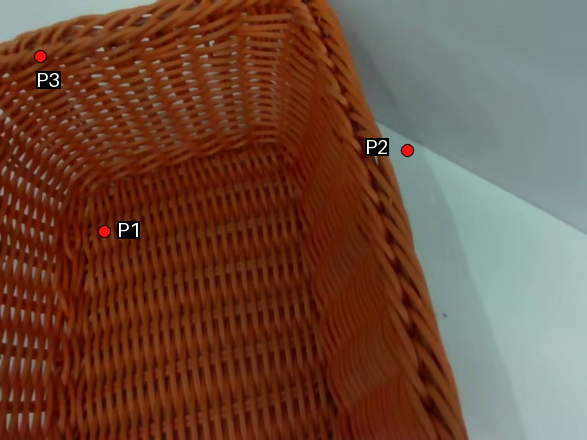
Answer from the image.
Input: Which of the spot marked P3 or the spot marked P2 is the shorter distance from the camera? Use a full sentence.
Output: Looking at the spot marked P3 and the spot marked P2, what sits nearer the lens is the spot marked P3.
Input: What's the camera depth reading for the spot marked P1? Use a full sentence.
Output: The distance between the lens and the spot marked P1 is 31.9 centimeters.
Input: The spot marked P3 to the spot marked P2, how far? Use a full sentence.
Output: Measured in 3D, the distance from the spot marked P3 to the spot marked P2 is 20.0 centimeters.
